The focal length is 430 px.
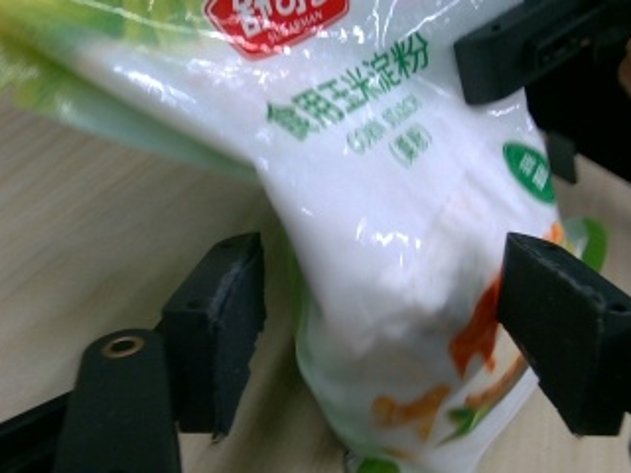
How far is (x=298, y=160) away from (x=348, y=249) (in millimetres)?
23

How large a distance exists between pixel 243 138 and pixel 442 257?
0.056 m

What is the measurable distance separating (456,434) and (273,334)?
0.221 feet

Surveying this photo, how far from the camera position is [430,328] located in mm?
103

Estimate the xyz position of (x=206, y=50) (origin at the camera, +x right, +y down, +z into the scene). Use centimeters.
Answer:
(-2.4, -4.2, 9.8)

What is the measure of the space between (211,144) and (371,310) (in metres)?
0.051

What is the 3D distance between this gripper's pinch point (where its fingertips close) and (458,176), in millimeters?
34

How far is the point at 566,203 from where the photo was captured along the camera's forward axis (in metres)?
0.245

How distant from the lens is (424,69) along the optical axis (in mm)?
123

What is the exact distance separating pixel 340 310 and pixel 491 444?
96 mm

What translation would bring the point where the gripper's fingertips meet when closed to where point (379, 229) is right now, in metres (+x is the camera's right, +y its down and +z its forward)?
(-0.002, -0.009, -0.011)

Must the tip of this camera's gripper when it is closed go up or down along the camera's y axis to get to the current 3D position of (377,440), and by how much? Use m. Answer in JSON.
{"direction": "down", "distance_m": 0.047}

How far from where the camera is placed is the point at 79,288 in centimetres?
14.2

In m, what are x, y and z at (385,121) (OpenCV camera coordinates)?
(0.019, -0.031, 0.113)

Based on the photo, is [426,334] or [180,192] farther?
[180,192]

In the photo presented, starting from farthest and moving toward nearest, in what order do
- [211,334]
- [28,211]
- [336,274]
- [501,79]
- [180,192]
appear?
[180,192] → [28,211] → [501,79] → [336,274] → [211,334]

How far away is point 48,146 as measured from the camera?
16.7 centimetres

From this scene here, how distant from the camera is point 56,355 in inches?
5.09

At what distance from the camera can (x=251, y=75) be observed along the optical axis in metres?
0.101

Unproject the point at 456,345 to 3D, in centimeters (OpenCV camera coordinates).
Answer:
(3.6, 2.8, 10.8)

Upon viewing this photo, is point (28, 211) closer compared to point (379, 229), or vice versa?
point (379, 229)

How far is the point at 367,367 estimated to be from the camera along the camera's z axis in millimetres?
104

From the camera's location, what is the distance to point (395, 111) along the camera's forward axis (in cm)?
11.6

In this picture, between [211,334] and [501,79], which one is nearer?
[211,334]

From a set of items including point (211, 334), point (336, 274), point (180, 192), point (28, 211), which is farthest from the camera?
point (180, 192)

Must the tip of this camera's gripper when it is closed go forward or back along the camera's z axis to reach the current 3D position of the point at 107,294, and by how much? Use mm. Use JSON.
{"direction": "forward", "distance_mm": 30}

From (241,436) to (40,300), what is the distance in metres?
0.074
